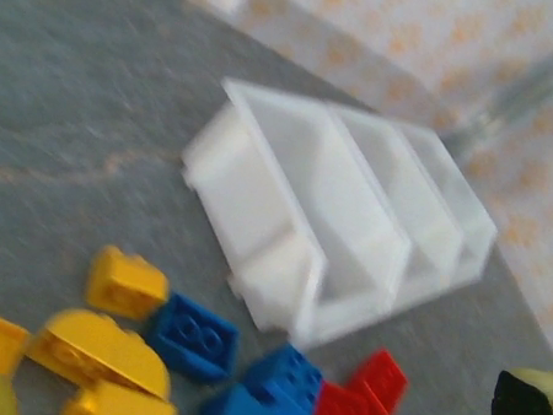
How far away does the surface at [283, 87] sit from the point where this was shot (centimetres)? 58.0 centimetres
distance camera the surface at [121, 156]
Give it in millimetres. 333 millimetres
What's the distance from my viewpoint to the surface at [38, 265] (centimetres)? 24.8 centimetres
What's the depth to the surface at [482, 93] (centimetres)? 84.9 centimetres
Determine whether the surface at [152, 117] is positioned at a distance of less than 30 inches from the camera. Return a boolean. true
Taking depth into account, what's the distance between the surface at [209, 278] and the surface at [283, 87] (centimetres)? 32.1 centimetres
